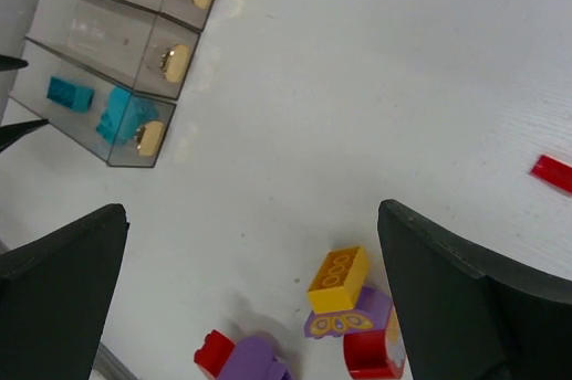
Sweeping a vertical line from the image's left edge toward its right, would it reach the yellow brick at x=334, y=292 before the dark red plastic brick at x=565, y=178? yes
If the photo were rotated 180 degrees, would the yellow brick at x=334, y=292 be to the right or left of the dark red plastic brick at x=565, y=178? right
